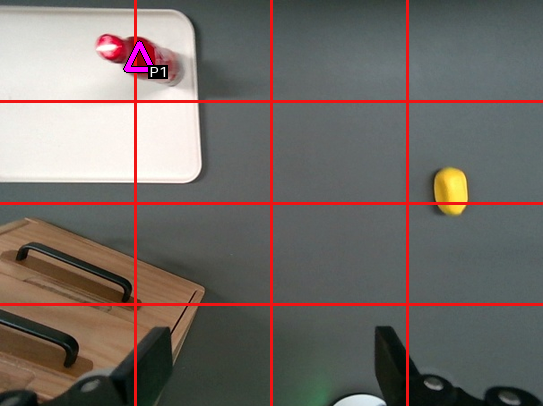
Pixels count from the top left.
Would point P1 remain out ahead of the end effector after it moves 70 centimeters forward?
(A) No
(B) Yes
(A) No
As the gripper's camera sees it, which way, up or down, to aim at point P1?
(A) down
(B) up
(B) up
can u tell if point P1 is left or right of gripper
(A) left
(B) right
(A) left
